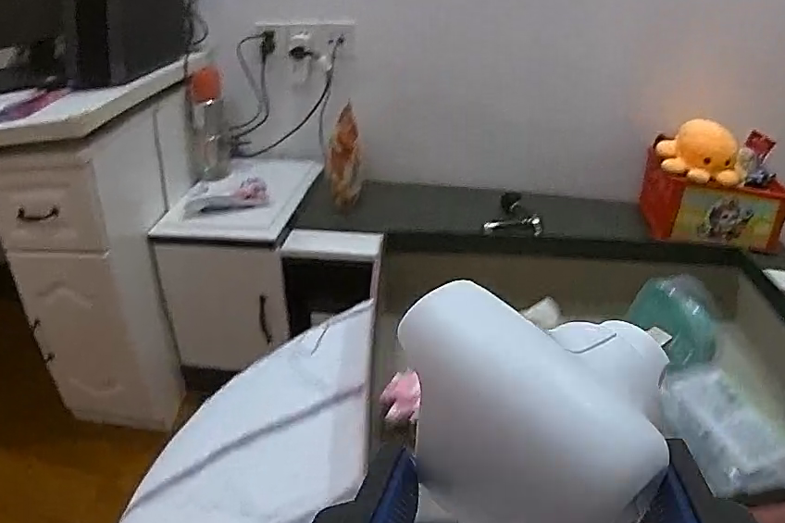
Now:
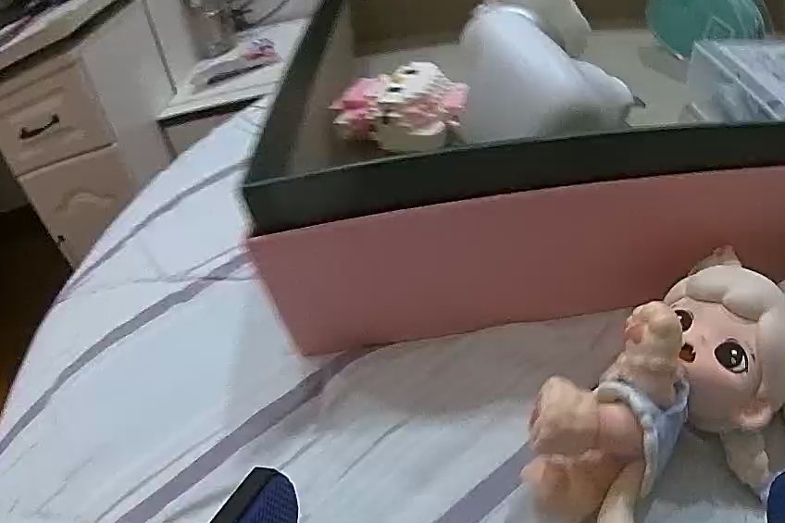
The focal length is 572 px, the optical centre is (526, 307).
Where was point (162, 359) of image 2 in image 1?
out of view
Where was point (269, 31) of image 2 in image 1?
[262, 168]
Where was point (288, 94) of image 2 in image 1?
[372, 419]
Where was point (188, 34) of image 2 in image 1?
[186, 152]
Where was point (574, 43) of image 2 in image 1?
hidden
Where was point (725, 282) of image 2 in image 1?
out of view
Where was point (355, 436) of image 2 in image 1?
out of view
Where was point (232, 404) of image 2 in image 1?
out of view
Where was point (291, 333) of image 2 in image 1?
out of view
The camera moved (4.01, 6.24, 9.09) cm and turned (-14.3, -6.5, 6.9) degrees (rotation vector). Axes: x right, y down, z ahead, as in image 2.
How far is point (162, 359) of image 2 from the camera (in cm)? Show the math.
Match in image 1: out of view, so can't triangulate
Depth ~ 15.9 cm
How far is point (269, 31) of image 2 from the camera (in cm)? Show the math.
Match in image 1: (262, 168)
Lens distortion: too large to triangulate
Depth ~ 110.7 cm
